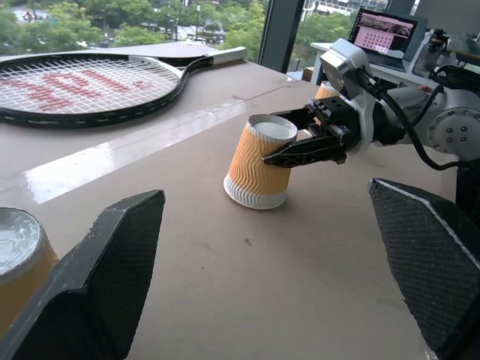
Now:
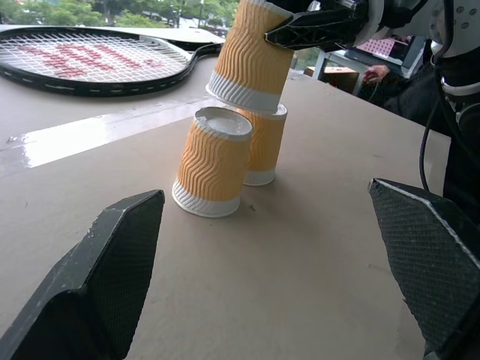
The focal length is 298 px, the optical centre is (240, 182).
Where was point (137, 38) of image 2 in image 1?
[126, 59]
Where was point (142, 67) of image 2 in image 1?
[130, 90]
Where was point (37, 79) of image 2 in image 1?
[19, 116]
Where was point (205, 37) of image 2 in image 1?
[197, 50]
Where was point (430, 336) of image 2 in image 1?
on the gripper
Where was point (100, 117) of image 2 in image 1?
[84, 151]
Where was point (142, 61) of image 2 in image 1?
[131, 84]
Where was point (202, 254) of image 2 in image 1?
[188, 309]
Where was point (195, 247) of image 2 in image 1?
[180, 300]
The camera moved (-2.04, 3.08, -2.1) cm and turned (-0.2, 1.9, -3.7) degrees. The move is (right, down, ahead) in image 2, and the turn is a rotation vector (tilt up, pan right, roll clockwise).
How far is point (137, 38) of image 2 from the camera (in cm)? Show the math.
Same point in image 1: (126, 59)
Lens distortion: small
With the camera's turn undone = (126, 59) rotated by (0.2, -1.9, 3.7) degrees = (123, 49)
Disparity in x = 123 - 137 = -14 px
Pixels from centre = 123 - 240 = -117 px
Depth = (focal length * move right - pixels from centre * move ahead) / disparity = (298 * (-2.04) - (-117) * (-2.1)) / (-14) = (-607.92 - 245.7) / (-14) = -853.62 / (-14) = 61.0 cm
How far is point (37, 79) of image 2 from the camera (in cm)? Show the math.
Same point in image 1: (19, 116)
Lens distortion: small
With the camera's turn undone = (19, 116) rotated by (0.2, -1.9, 3.7) degrees = (8, 98)
Disparity in x = 8 - 37 = -29 px
Pixels from centre = 8 - 240 = -232 px
Depth = (focal length * move right - pixels from centre * move ahead) / disparity = (298 * (-2.04) - (-232) * (-2.1)) / (-29) = (-607.92 - 487.2) / (-29) = -1095.12 / (-29) = 37.8 cm
